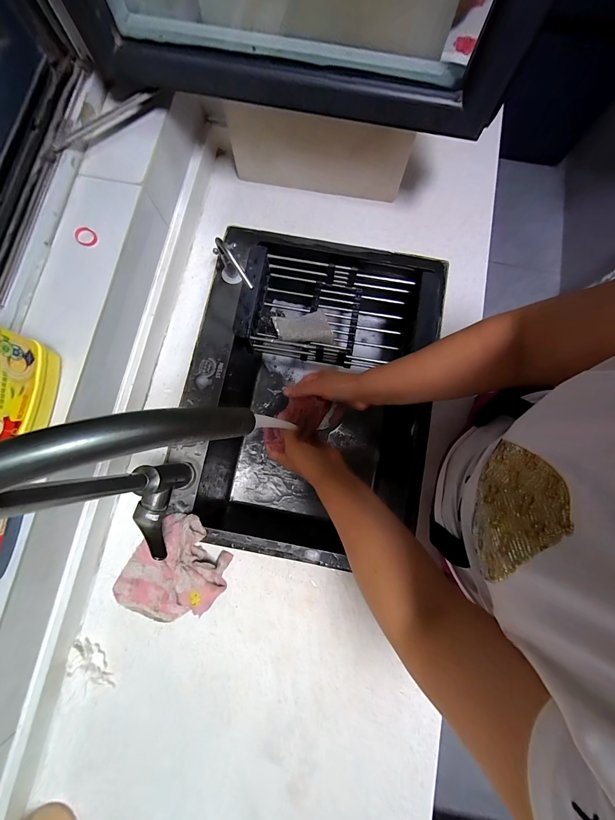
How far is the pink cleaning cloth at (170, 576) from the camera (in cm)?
48.7
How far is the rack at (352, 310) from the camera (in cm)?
62.8
